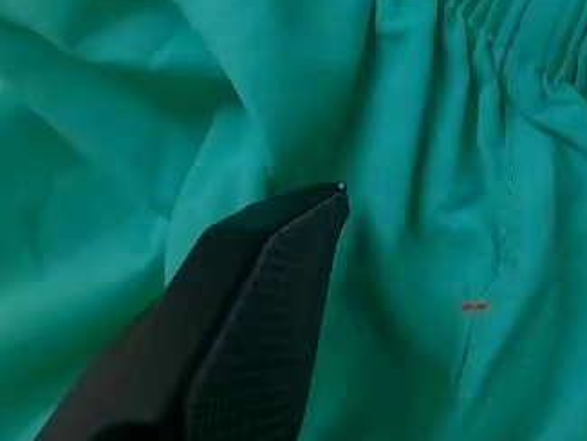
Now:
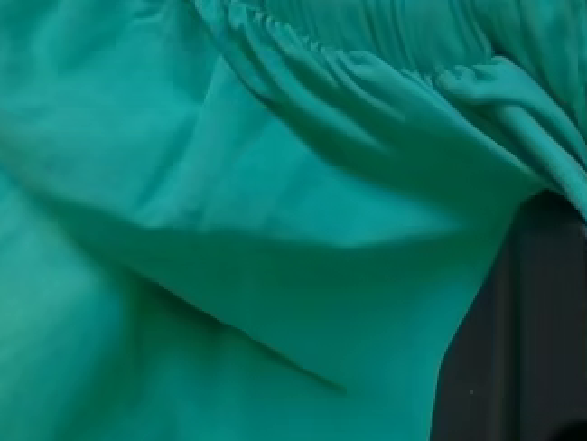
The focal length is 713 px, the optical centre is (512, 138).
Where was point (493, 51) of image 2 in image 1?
moved
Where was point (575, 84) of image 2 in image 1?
moved
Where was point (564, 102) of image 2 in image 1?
moved
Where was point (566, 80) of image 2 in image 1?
moved
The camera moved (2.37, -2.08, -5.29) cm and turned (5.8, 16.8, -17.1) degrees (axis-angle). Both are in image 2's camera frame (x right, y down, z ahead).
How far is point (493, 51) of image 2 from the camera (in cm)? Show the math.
Same point in image 1: it moved, so can't triangulate
Estimated depth ≈ 9.7 cm
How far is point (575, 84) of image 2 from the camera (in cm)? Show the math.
Same point in image 1: it moved, so can't triangulate
Estimated depth ≈ 9.1 cm
